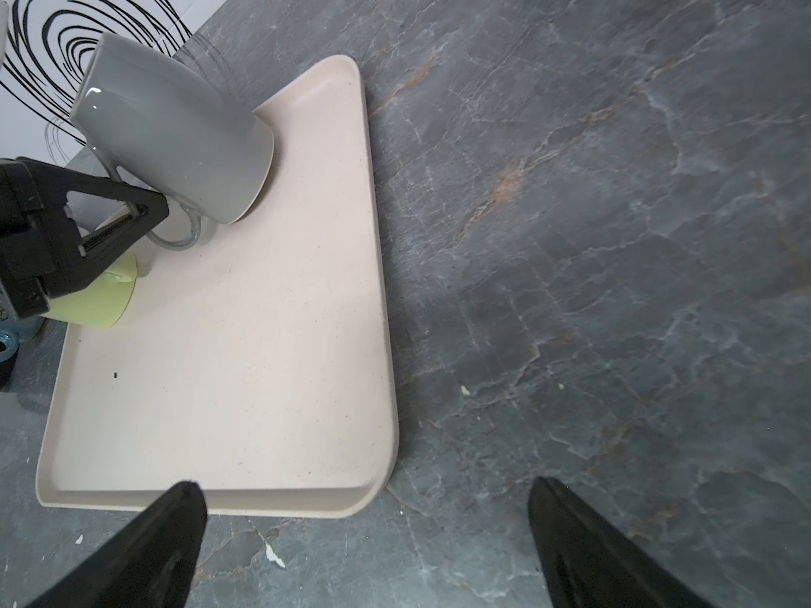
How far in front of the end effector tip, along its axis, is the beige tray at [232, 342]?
5.5 in.
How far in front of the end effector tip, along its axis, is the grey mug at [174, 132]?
6.6 in.
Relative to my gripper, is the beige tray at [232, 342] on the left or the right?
Left.
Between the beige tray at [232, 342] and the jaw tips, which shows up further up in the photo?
The beige tray at [232, 342].
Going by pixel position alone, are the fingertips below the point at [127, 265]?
Yes.
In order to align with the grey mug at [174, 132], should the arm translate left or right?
Left.
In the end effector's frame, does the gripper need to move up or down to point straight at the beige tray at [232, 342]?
Down.
